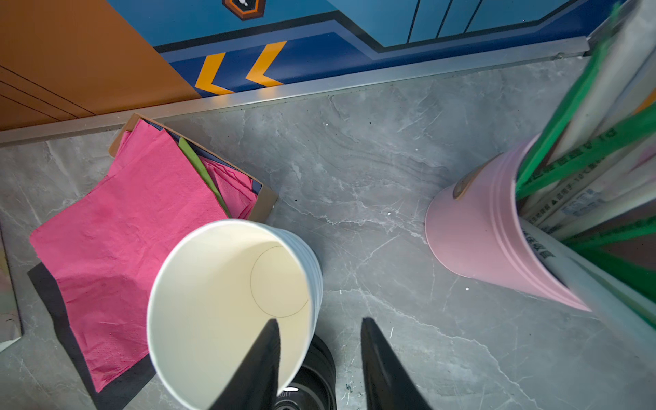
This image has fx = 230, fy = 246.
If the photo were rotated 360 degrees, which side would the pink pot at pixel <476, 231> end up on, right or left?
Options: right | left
right
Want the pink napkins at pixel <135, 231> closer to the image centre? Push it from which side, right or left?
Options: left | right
left
